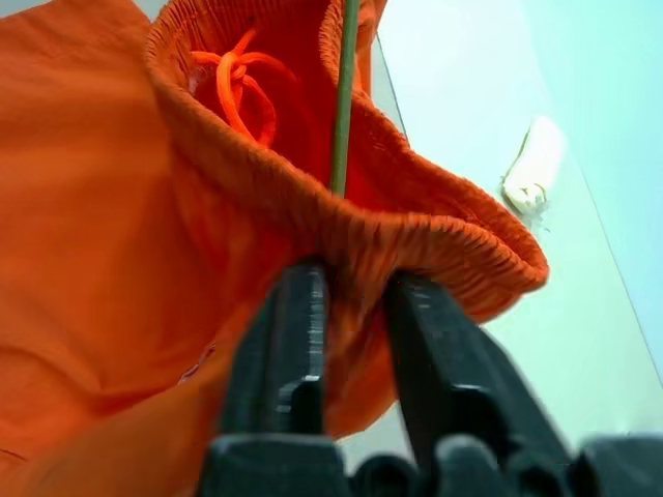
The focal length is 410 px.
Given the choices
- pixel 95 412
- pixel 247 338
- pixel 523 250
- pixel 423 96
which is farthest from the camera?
pixel 423 96

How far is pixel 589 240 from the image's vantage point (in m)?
0.56

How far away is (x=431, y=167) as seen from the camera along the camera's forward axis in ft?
0.35

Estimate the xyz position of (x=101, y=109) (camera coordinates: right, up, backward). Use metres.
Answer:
(-0.125, 0.076, -0.227)

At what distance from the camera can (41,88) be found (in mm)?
212

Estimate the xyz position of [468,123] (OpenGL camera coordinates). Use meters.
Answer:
(0.164, 0.140, -0.466)

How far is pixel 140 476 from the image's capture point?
4.91 inches

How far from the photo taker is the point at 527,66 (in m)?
0.62

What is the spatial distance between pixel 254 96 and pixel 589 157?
2.016 feet

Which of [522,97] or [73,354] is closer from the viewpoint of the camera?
[73,354]

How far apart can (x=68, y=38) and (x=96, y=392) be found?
197 mm

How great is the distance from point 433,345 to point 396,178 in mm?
60

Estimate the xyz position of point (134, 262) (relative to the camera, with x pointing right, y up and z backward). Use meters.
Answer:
(-0.100, -0.009, -0.214)

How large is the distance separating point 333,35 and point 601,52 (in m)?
0.63

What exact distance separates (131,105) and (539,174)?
0.44 m

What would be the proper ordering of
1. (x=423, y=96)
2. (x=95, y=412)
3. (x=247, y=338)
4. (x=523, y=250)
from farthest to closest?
(x=423, y=96), (x=95, y=412), (x=523, y=250), (x=247, y=338)

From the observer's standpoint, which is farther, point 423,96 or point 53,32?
point 423,96

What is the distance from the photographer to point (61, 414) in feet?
0.57

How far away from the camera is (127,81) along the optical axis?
24.2cm

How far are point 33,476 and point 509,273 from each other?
0.16m

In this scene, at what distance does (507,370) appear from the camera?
0.07m

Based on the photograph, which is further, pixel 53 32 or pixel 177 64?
pixel 53 32

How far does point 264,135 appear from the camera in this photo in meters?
0.14
